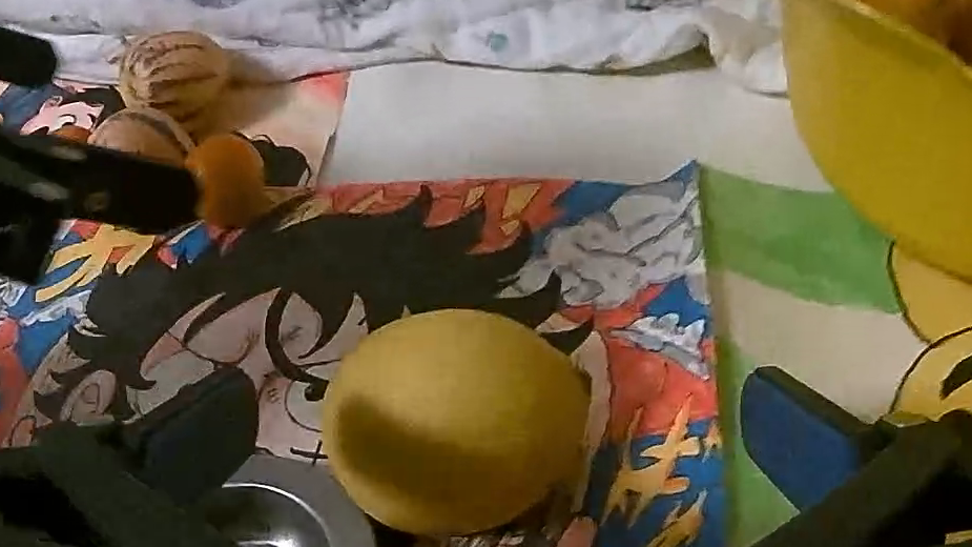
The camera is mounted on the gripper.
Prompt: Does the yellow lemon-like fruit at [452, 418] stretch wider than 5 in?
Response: no

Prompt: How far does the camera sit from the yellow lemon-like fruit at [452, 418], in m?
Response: approx. 0.167 m

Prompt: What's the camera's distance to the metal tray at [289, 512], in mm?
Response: approx. 186 mm

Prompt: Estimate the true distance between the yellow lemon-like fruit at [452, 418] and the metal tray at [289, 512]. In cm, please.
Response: approx. 5.9 cm

